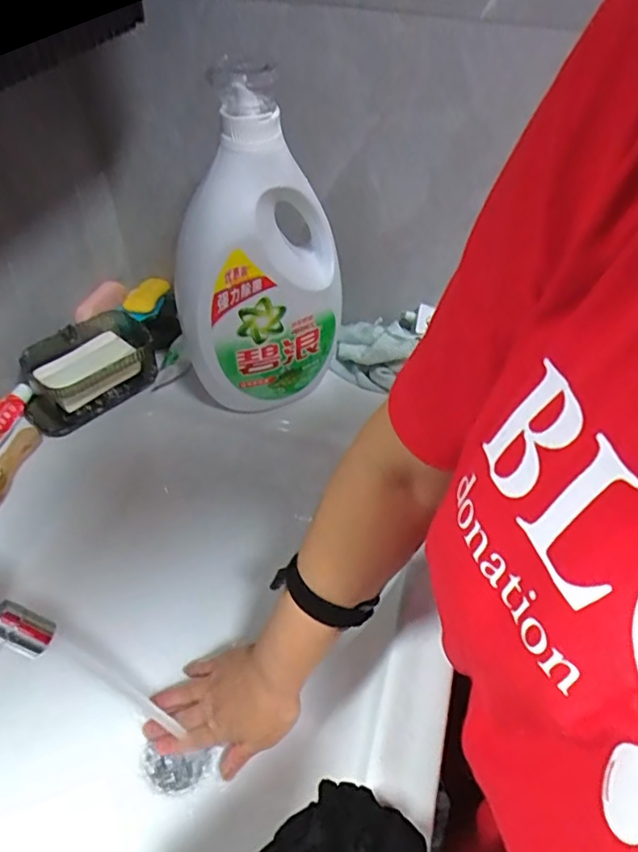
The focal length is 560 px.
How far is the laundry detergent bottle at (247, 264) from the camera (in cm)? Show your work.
Edge pixels: (258, 65), (258, 411)
Actual size ≈ 34.7 cm
Apparent size = 411 − 65 = 346 px
Depth = focal length × actual size / apparent size = 560 × 34.7 / 346 = 56.2 cm
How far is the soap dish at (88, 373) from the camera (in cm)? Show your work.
Edge pixels: (22, 414), (151, 339)
Actual size ≈ 17.4 cm
Apparent size = √((151 − 22)² + (414 − 339)²) = 149 px
Depth = focal length × actual size / apparent size = 560 × 17.4 / 149 = 65.4 cm
